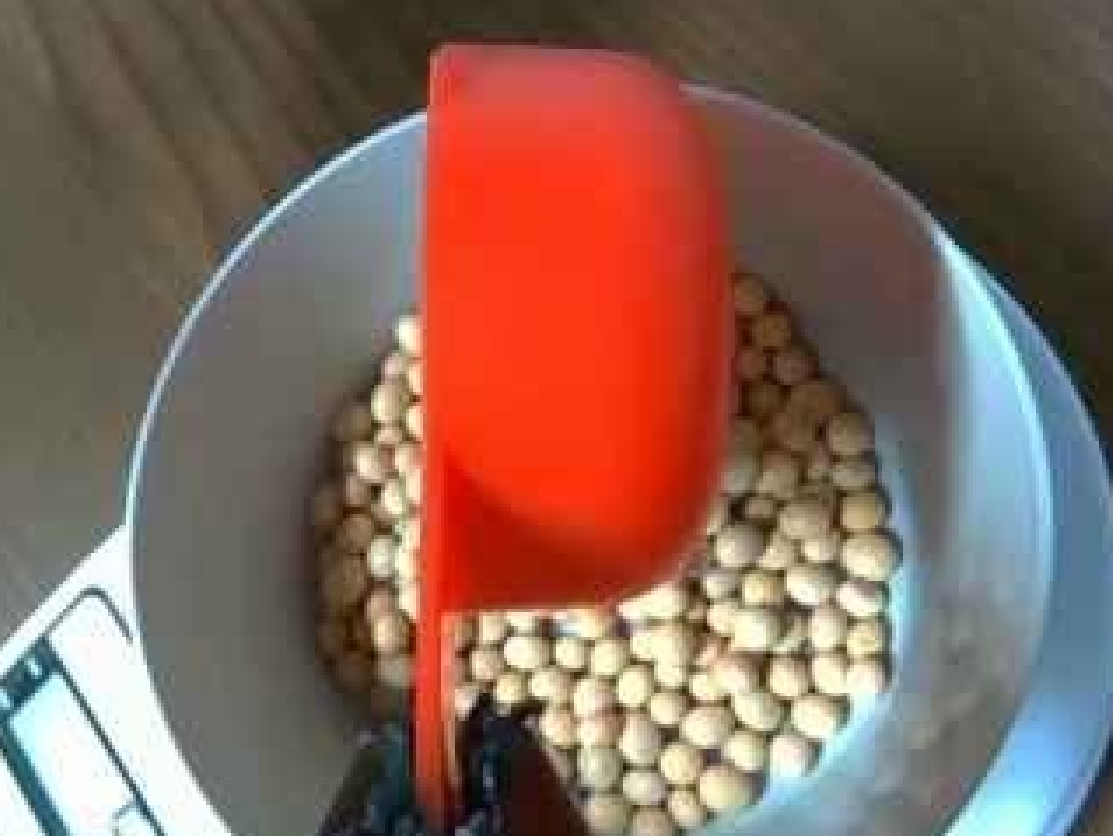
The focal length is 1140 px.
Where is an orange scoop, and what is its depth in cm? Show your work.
Pixel: (579, 215)
Edge pixels: (426, 436), (723, 441)
Size in pixels = √((723 − 426)² + (441 − 436)²) = 297 px
Physical size ≈ 2.8 cm
Depth = focal length × physical size / size in pixels = 1140 × 2.8 / 297 = 10.7 cm
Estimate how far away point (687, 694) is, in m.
0.171
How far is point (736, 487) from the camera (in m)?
0.170
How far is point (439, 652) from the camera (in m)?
0.093
